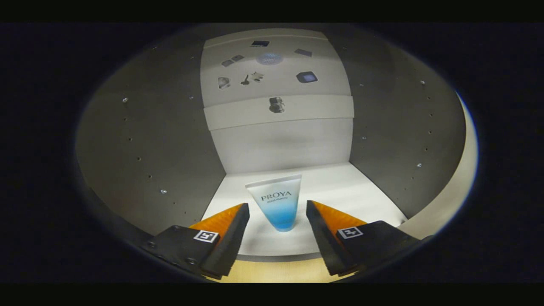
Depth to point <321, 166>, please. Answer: 350mm
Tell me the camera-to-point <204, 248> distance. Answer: 53mm
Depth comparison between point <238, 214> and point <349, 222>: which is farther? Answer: point <238, 214>
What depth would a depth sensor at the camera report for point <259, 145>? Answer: 337mm
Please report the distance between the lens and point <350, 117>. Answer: 295mm
